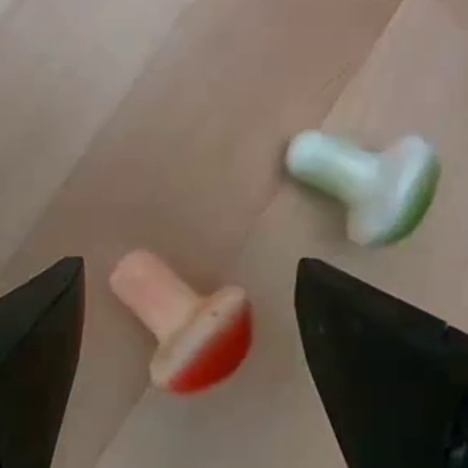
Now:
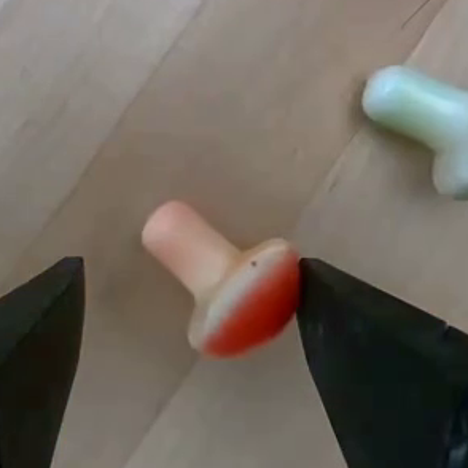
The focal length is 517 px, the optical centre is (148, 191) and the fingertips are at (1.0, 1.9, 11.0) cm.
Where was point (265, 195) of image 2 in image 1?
[204, 244]
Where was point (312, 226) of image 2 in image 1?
[248, 271]
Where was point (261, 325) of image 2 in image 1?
[219, 366]
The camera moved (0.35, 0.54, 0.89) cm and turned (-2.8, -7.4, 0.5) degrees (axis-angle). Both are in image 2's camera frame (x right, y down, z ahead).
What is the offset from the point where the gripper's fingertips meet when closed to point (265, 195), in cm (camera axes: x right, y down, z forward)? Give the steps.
Match in image 1: (204, 244)
Lens distortion: small
Corrected for the turn = (204, 244) rotated by (2.8, 7.4, -0.5) degrees = (273, 219)
Disparity in y = 219 - 195 = 24 px
Pixels from centre = 219 - 191 = 28 px
Depth = (focal length * move down - pixels from centre * move ahead) / disparity = (517 * 0.54 - 28 * 0.89) / 24 = (279.18 - 24.92) / 24 = 254.26 / 24 = 10.6 cm
Right of the camera = (x - centre x) * depth / focal length = (265 - 148) * 10.6 / 517 = 2.4 cm
Down from the camera = (y - centre y) * depth / focal length = (195 - 191) * 10.6 / 517 = 0.1 cm
Offset = (right, down, depth) - fingertips = (2.4, 0.1, 10.6) - (1.0, 1.9, 11.0) = (1.4, -1.8, -0.4) cm
Would the fingertips close on that exact spot? no
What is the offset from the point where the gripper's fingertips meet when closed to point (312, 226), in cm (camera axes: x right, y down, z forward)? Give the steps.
Match in image 1: (248, 271)
Lens distortion: small
Corrected for the turn = (248, 271) rotated by (2.8, 7.4, -0.5) degrees = (319, 246)
Disparity in y = 246 - 226 = 20 px
Pixels from centre = 246 - 191 = 55 px
Depth = (focal length * move down - pixels from centre * move ahead) / disparity = (517 * 0.54 - 55 * 0.89) / 20 = (279.18 - 48.95) / 20 = 230.23 / 20 = 11.5 cm
Right of the camera = (x - centre x) * depth / focal length = (312 - 148) * 11.5 / 517 = 3.6 cm
Down from the camera = (y - centre y) * depth / focal length = (226 - 191) * 11.5 / 517 = 0.8 cm
Offset = (right, down, depth) - fingertips = (3.6, 0.8, 11.5) - (1.0, 1.9, 11.0) = (2.6, -1.1, 0.5) cm
Would the fingertips close on that exact spot? maybe
